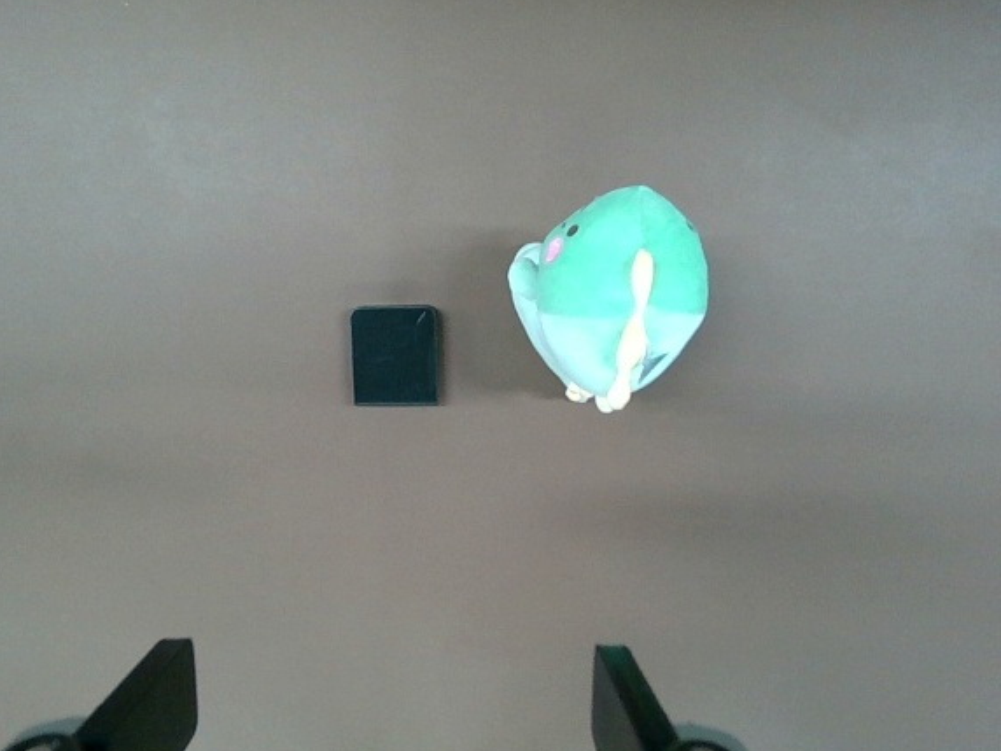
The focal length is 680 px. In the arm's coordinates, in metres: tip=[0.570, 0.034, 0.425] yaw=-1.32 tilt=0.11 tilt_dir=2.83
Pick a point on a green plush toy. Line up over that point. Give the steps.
Green plush toy: at (609, 293)
Where the gripper would land: (457, 379)
Offset right in the image ≈ 0.093 m
Offset up in the image ≈ 0.078 m
Image right, in the arm's axes = (cos(yaw), sin(yaw)) = (cos(-1.32), sin(-1.32)) = (0.248, -0.969)
Image up, in the arm's axes = (-sin(yaw), cos(yaw)) = (0.969, 0.248)
Move = offset right * image right + offset up * image up = 0.093 * (0.248, -0.969) + 0.078 * (0.969, 0.248) = (0.099, -0.071) m
New position = tip + move = (0.570, 0.034) + (0.099, -0.071) = (0.669, -0.037) m
Length of the move = sqrt(0.099^2 + (-0.071)^2) = 0.122 m
Lined up before moving (within 0.02 m)? 0.122 >= 0.02, so no
